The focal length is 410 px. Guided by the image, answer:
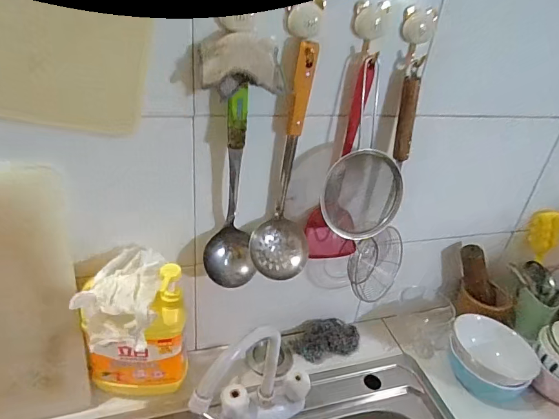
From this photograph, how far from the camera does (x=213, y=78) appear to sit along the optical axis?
46.6 centimetres

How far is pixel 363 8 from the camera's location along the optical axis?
0.514 m

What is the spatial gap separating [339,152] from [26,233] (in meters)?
0.441

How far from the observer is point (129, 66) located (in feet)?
1.574

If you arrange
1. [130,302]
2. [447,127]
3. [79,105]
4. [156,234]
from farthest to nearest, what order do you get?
[447,127], [156,234], [130,302], [79,105]

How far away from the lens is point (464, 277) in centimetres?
81.9

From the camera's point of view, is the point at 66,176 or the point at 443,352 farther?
the point at 443,352

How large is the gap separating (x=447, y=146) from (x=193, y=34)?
2.107 ft

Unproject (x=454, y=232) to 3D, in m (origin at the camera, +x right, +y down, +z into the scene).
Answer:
(0.400, 0.052, 0.927)

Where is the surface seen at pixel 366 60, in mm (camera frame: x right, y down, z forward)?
(114, -197, 535)

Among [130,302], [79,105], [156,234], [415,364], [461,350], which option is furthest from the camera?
[415,364]

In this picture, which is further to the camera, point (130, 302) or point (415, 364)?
point (415, 364)

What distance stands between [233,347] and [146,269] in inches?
7.48

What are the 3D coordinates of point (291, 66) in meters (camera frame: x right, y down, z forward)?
(0.015, -0.183, 0.518)

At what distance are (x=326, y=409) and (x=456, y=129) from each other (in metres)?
0.630

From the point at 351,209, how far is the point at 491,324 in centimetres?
35.1

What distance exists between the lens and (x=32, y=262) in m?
0.533

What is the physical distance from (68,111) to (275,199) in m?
0.298

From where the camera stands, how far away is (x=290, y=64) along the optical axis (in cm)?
51.8

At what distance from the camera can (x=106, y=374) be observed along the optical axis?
0.630 metres

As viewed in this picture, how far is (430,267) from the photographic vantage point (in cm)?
81.4

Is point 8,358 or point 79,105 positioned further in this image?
point 8,358

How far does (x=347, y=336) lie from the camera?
788 millimetres
